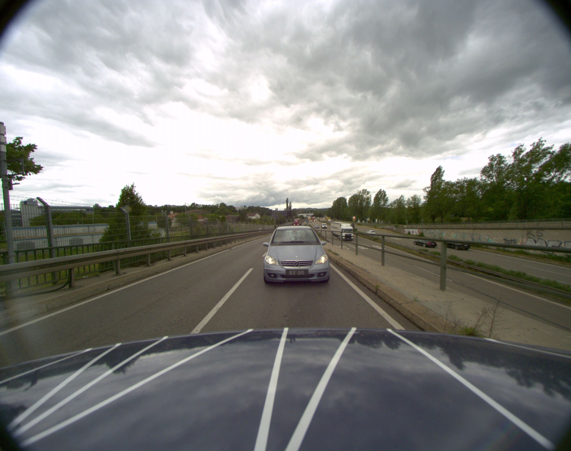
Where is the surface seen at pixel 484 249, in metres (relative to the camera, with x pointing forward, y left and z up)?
(33.80, -33.43, -3.63)

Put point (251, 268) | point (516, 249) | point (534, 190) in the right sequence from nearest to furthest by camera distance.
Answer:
point (251, 268), point (516, 249), point (534, 190)

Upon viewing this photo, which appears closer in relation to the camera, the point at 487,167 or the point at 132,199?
the point at 132,199

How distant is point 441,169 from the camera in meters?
66.6

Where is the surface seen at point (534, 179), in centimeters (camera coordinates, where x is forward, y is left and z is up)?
(4178, -5169, 1003)

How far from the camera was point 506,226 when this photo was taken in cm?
3805

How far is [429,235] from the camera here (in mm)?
50280

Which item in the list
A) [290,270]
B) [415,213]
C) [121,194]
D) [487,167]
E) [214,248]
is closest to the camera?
[290,270]

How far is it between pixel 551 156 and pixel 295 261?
203 feet

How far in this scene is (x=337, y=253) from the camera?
34.9 ft

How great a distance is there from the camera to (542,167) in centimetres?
3743

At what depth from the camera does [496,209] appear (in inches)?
2160

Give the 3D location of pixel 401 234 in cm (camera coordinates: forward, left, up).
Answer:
(5894, -3385, -201)

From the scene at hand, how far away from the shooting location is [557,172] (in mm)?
39433

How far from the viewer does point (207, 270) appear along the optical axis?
26.4 feet

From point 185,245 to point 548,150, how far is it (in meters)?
63.7

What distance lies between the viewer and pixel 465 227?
1553 inches

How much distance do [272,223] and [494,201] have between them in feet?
200

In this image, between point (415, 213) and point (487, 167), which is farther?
point (415, 213)

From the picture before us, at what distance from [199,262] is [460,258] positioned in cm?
2858

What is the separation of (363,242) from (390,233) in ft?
74.1

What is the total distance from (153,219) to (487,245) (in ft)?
160
